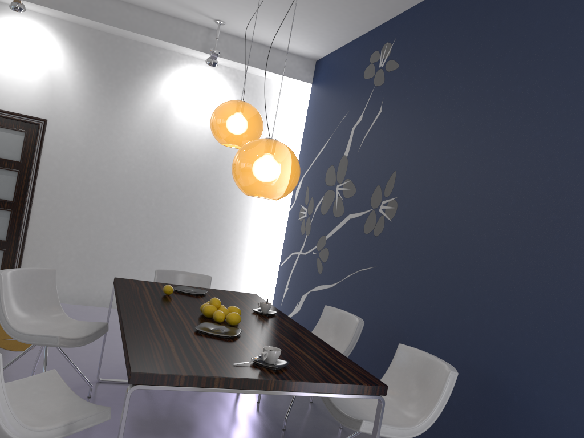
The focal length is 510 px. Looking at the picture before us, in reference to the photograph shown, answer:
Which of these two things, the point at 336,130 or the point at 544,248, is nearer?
the point at 544,248

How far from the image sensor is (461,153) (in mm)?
3567

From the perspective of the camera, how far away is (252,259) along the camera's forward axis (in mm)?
6696

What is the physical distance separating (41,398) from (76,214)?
4001 mm

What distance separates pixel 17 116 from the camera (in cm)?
561

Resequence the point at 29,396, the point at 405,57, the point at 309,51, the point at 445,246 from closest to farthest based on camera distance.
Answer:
the point at 29,396
the point at 445,246
the point at 405,57
the point at 309,51

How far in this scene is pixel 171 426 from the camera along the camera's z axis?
324 cm

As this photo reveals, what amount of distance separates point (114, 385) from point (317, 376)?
2140mm

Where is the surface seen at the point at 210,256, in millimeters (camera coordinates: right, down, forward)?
(-1043, 480, 6493)

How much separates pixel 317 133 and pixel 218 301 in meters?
3.47

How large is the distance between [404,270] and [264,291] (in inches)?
123

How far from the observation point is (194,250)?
6.41 meters

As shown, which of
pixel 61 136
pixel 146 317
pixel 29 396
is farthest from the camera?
pixel 61 136

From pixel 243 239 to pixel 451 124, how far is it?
11.7 feet

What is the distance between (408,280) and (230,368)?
212 cm

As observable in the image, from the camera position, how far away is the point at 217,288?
21.5 ft

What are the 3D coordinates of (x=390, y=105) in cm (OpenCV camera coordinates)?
(89, -103, 459)

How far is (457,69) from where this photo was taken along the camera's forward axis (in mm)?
3768

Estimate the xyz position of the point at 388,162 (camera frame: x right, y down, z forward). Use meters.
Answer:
(0.85, -0.50, 4.46)

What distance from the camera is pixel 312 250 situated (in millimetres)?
5629

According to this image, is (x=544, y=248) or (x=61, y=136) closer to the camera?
(x=544, y=248)

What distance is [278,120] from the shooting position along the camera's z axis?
22.0ft

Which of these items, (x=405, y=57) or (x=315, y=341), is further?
(x=405, y=57)
